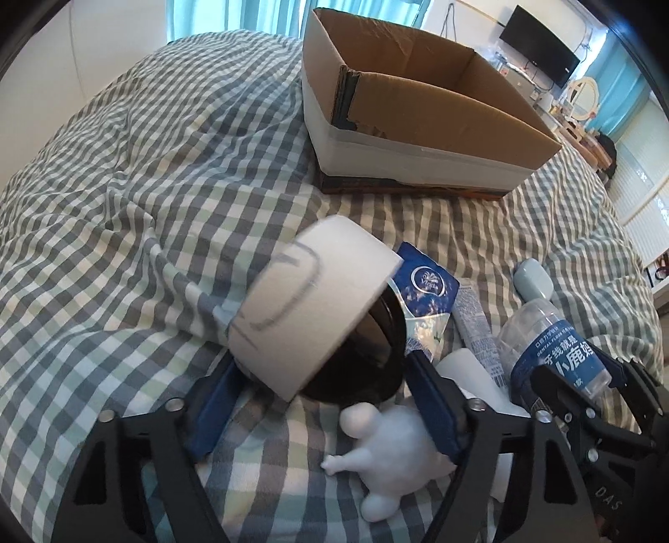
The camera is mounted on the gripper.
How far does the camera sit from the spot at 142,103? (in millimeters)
About 192 millimetres.

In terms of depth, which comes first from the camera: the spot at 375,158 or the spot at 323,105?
The spot at 323,105.

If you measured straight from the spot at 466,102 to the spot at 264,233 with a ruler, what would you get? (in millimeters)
About 147 millimetres.

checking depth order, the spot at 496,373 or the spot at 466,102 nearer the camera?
The spot at 466,102.

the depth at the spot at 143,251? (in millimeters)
About 129 millimetres.

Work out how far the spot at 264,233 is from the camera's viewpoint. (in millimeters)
About 144 millimetres.

